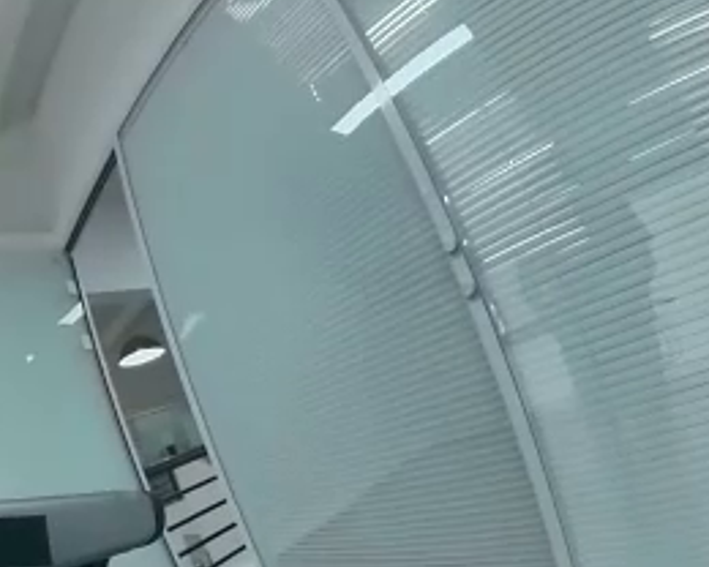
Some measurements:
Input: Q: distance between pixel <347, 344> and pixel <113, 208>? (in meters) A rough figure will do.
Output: 1.65
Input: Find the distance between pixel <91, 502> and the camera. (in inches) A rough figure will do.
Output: 5
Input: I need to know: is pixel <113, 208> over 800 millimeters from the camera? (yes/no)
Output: Yes
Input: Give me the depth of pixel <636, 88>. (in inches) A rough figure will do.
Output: 25
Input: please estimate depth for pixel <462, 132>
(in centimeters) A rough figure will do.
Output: 84
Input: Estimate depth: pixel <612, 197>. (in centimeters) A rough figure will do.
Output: 68
